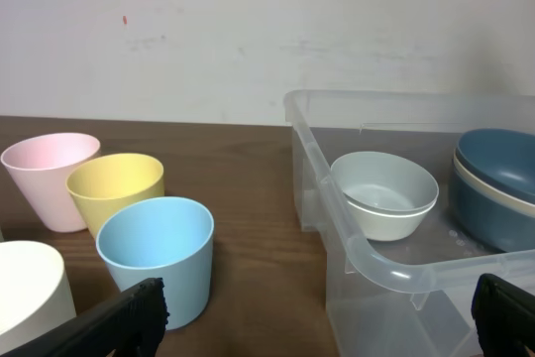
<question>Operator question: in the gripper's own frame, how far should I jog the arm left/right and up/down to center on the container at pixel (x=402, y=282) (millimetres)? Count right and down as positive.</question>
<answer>(+42, +37)</answer>
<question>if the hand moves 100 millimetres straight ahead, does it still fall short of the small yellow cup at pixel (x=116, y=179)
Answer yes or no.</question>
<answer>Yes</answer>
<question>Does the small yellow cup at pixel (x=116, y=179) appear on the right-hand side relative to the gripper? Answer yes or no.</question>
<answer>No</answer>
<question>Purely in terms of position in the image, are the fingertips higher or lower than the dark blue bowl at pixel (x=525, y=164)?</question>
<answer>Lower</answer>
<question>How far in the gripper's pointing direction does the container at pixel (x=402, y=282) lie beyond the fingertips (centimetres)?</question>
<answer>4.3</answer>
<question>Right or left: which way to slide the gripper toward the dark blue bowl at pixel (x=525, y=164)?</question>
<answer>right</answer>
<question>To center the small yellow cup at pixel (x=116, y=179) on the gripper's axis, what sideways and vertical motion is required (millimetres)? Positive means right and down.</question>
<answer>(-193, +66)</answer>
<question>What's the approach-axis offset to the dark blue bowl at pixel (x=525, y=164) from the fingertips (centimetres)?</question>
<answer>31.7</answer>
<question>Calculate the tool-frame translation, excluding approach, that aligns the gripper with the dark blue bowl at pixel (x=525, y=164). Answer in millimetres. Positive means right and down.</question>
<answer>(+280, +95)</answer>
